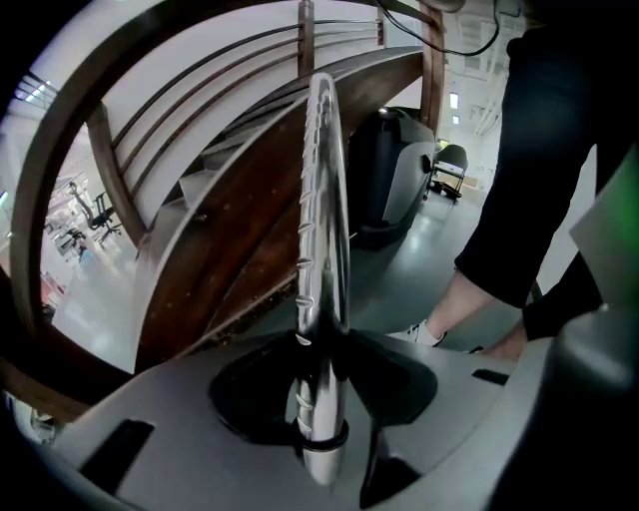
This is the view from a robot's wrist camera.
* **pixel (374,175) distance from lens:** 55.9 centimetres.
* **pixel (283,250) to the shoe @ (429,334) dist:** 55.0 centimetres.
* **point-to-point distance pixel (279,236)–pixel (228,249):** 15.5 centimetres.
